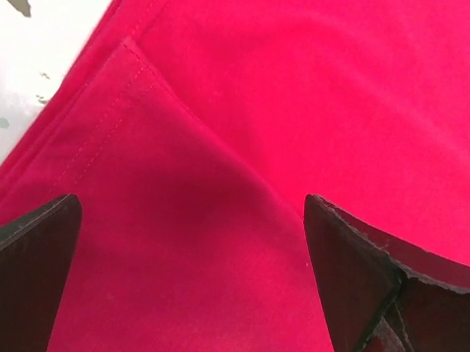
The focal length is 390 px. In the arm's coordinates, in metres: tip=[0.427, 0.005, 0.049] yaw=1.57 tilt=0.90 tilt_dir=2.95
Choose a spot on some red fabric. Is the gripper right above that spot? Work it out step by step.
Red fabric: pixel (287, 50)
Spot straight below the gripper: (179, 196)
Offset right in the image ≈ 0.058 m
Offset up in the image ≈ 0.072 m
Image right, in the arm's axes = (cos(yaw), sin(yaw)) = (cos(1.57), sin(1.57)) = (0.001, 1.000)
Image up, in the arm's axes = (-sin(yaw), cos(yaw)) = (-1.000, 0.001)
Move = offset right × image right + offset up × image up = 0.058 × (0.001, 1.000) + 0.072 × (-1.000, 0.001) = (-0.072, 0.058) m
Target = tip + move = (0.427, 0.005) + (-0.072, 0.058) = (0.355, 0.063) m
Distance to move = √((-0.072)² + 0.058²) = 0.092 m
Lined up (within 0.02 m)? 0.092 ≥ 0.02, so no
